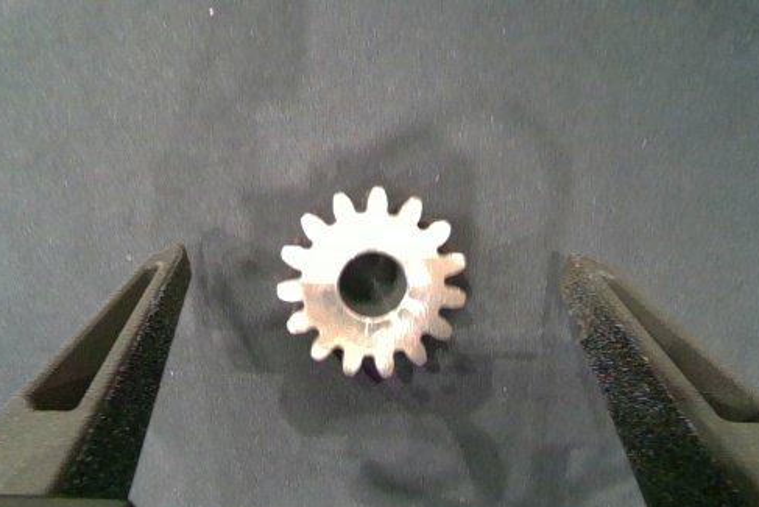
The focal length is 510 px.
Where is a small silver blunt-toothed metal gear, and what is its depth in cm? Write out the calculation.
Location: (398, 256)
Endpoints: (371, 189), (371, 356)
Span in the image = 356 - 189 = 167 px
Physical span ≈ 3.8 cm
Depth = focal length · physical span / span in the image = 510 · 3.8 / 167 = 11.6 cm
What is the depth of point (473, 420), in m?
0.147
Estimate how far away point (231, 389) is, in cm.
14.6
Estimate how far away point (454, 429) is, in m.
0.147
